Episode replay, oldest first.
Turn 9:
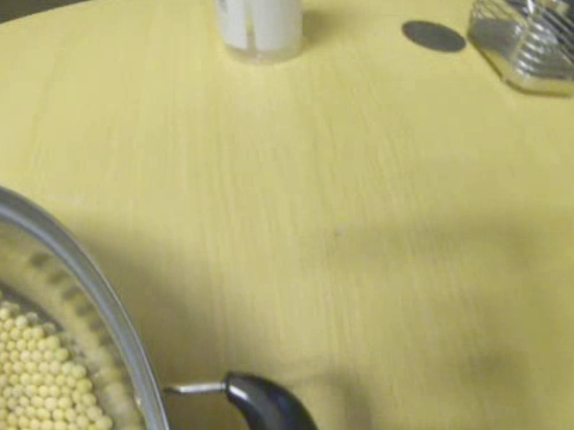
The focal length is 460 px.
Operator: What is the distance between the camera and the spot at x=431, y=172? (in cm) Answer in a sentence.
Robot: Measured from the camera, the spot at x=431, y=172 is 26.5 centimeters away.
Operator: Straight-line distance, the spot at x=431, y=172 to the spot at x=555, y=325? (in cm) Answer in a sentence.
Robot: Between the spot at x=431, y=172 and the spot at x=555, y=325, the distance is 12.4 centimeters.
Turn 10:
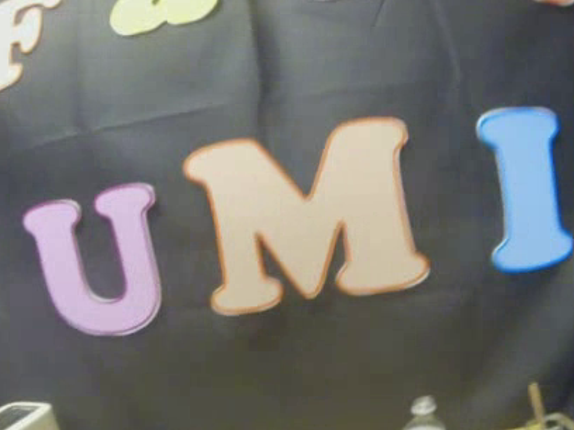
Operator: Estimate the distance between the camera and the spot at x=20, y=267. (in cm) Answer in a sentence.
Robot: The spot at x=20, y=267 is at a depth of 75.2 centimeters.
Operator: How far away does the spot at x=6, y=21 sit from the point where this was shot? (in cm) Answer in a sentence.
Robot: The camera is separated from the spot at x=6, y=21 by 82.2 centimeters.
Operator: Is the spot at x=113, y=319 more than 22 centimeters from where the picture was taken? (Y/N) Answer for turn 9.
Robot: N.
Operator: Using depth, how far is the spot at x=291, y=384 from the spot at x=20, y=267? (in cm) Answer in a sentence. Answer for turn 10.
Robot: The spot at x=20, y=267 lies at a distance from the spot at x=291, y=384 of about 57.1 centimeters.
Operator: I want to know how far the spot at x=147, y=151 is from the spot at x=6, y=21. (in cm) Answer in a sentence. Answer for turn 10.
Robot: The distance of the spot at x=147, y=151 from the spot at x=6, y=21 is about 57.2 centimeters.
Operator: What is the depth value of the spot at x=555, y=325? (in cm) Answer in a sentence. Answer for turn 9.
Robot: The distance from the camera to the spot at x=555, y=325 is 20.9 centimeters.
